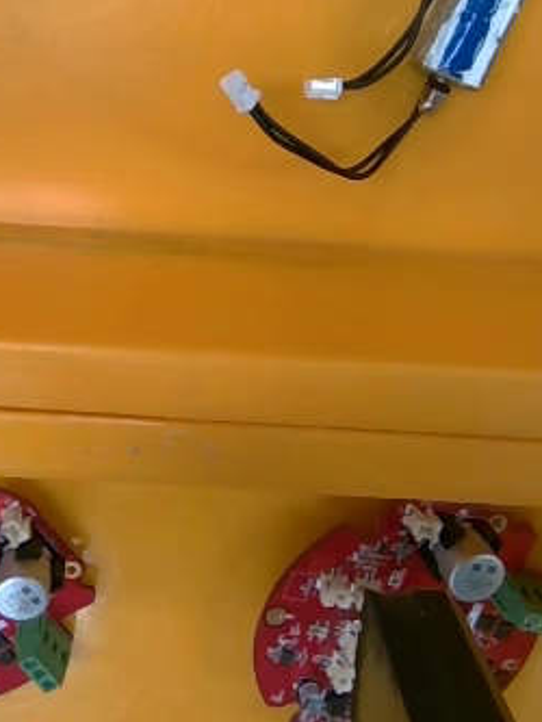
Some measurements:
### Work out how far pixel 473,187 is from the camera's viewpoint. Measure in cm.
23.0 centimeters

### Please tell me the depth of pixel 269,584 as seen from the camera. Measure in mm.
275 millimeters

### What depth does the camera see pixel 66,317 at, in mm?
182 millimeters

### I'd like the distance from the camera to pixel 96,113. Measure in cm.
21.1 centimeters

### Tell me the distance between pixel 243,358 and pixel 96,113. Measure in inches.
3.2 inches

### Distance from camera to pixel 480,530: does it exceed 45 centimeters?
no

